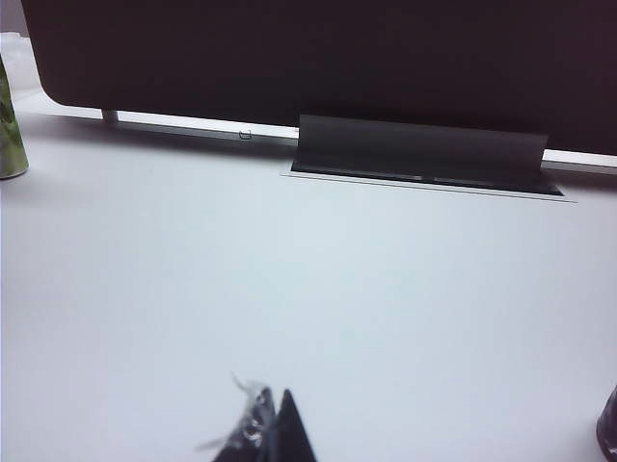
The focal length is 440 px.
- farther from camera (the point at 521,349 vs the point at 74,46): the point at 74,46
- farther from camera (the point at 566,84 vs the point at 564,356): the point at 566,84
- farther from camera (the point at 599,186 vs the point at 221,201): the point at 599,186
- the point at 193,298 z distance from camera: 35.3 cm
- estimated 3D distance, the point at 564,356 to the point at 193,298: 28.7 cm
